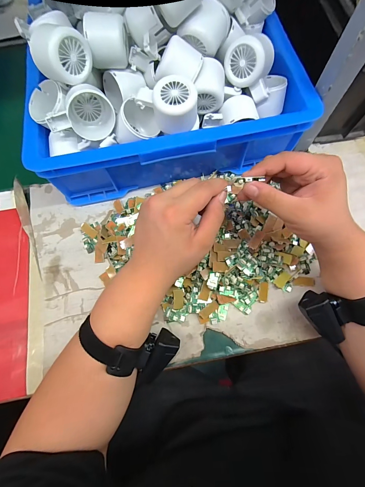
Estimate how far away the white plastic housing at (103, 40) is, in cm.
31.8
